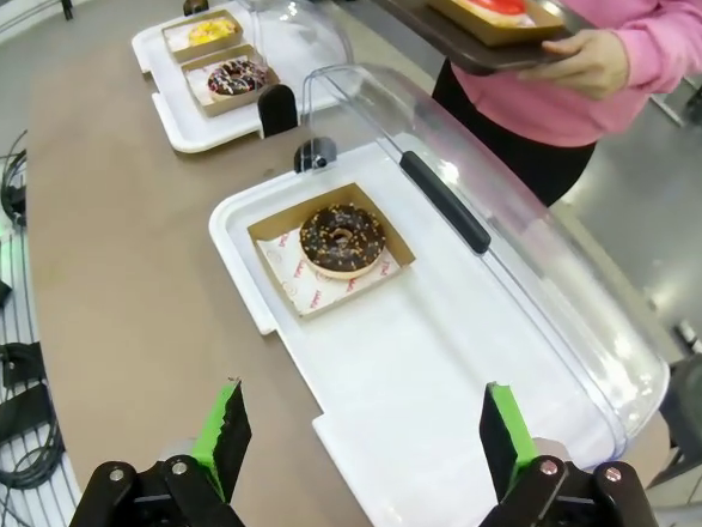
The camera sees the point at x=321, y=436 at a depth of 0.371 m.
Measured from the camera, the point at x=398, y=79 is 0.417 m away.
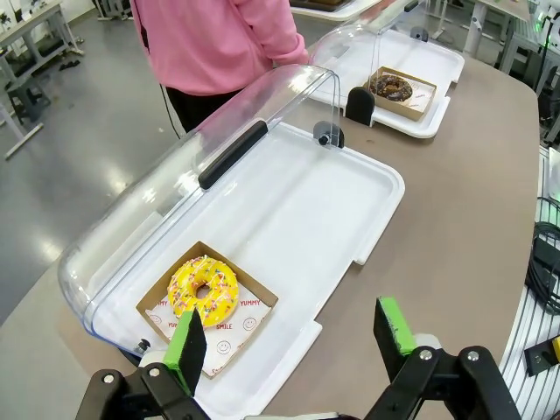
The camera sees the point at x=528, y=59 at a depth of 1.757 m.
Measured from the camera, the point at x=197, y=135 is 0.335 m away.
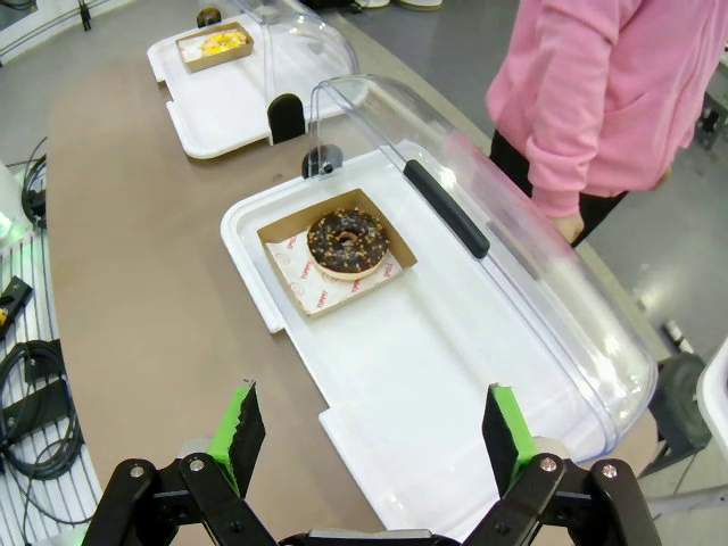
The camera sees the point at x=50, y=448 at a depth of 0.466 m.
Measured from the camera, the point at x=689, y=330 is 1.498 m away.
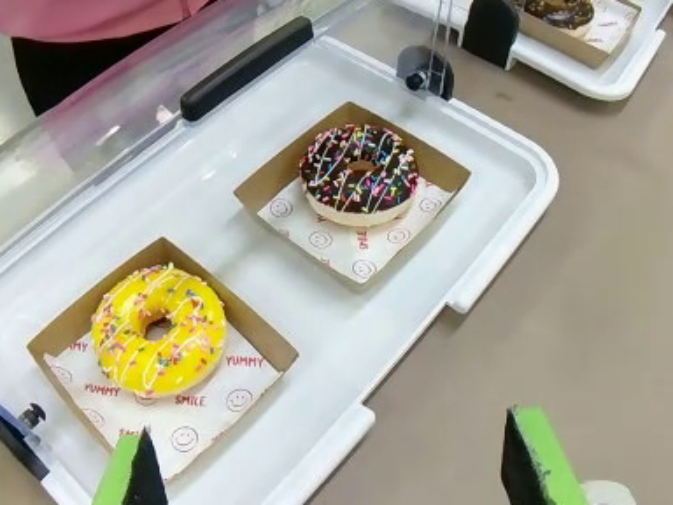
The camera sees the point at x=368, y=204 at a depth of 0.475 m.
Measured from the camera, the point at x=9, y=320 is 0.445 m away.
